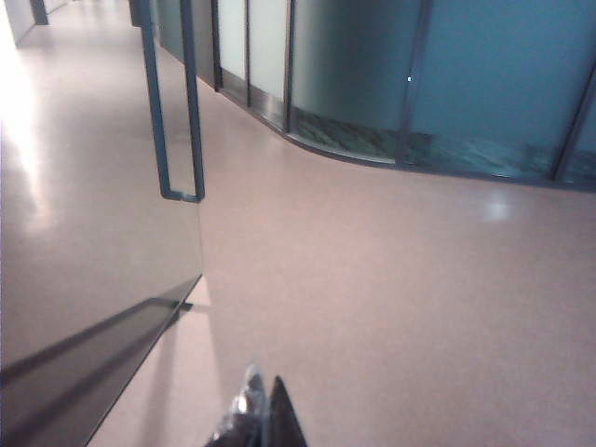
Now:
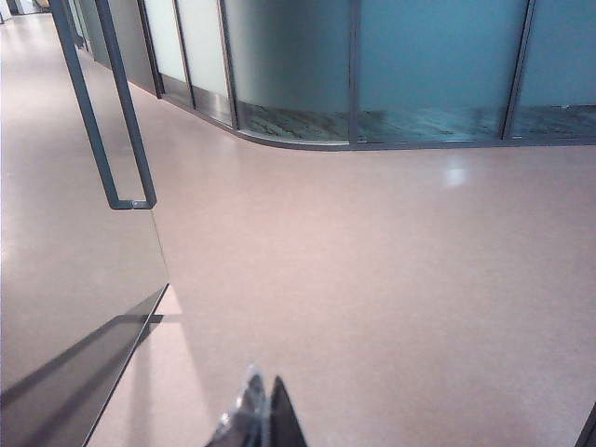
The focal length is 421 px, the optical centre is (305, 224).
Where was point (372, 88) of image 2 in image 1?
[427, 111]
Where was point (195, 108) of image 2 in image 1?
[248, 106]
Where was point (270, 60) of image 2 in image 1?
[329, 71]
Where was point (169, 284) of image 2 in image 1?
[203, 275]
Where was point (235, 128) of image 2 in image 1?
[284, 130]
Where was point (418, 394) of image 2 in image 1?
[429, 426]
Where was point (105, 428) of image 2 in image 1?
[125, 404]
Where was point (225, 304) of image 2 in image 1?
[252, 303]
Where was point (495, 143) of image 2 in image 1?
[545, 184]
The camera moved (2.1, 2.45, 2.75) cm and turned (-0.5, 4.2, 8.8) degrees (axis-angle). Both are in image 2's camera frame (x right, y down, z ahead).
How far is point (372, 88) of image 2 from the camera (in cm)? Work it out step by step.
Same point in image 1: (427, 111)
Lens distortion: small
Corrected for the turn = (427, 111) rotated by (0.5, -4.2, -8.8) degrees = (376, 94)
Disparity in y = 94 - 88 = 6 px, too small to triangulate
Depth by eye: about 240.6 cm
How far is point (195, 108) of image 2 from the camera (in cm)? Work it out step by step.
Same point in image 1: (248, 106)
Lens distortion: small
Corrected for the turn = (248, 106) rotated by (0.5, -4.2, -8.8) degrees = (198, 113)
Disparity in y = 113 - 108 = 5 px, too small to triangulate
Depth by eye: about 314.7 cm
